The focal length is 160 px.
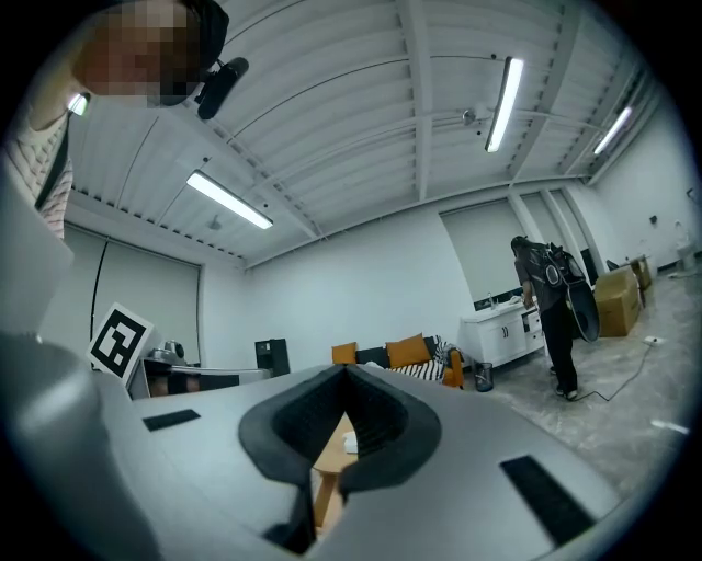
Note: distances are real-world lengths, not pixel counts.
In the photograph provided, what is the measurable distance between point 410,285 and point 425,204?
1.47 metres

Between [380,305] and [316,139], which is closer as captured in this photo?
[316,139]

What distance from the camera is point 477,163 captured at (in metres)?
1.83

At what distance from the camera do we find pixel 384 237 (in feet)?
8.71

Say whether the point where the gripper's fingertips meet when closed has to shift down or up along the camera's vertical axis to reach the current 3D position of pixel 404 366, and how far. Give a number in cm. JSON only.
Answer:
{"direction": "down", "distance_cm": 96.7}

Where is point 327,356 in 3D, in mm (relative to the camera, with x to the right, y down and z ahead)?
(-293, 1160, 2564)

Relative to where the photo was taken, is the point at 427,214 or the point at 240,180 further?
the point at 427,214

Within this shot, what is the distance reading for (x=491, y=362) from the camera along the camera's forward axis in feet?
4.68

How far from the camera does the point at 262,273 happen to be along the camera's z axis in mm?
3338

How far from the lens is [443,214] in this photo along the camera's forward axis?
2.50m

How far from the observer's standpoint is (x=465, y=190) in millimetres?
2165

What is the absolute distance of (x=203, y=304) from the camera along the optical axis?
238.3 cm

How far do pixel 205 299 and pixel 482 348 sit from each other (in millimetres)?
4178

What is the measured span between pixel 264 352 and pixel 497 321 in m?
3.33

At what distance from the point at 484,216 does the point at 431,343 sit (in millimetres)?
2358

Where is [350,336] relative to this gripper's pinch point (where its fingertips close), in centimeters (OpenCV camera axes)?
(8.3, 75.1, 240.2)

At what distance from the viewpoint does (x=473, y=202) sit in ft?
7.53

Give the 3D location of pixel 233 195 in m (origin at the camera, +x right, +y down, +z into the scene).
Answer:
(-1.198, -0.958, 1.451)

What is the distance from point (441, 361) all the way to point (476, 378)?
17.96 inches

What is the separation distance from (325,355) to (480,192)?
13.009 feet

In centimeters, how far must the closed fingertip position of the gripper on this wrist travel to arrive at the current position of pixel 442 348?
213.4

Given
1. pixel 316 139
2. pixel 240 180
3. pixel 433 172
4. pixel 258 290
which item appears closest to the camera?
pixel 316 139

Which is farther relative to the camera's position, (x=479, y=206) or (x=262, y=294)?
(x=262, y=294)

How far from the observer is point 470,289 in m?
2.19

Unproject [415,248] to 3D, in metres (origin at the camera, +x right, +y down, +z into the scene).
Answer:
(1.090, -0.580, 2.459)

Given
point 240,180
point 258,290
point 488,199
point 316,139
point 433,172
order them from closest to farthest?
point 316,139, point 240,180, point 433,172, point 488,199, point 258,290

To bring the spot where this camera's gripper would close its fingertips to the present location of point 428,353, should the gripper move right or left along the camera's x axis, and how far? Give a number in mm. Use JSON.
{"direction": "right", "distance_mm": 1079}
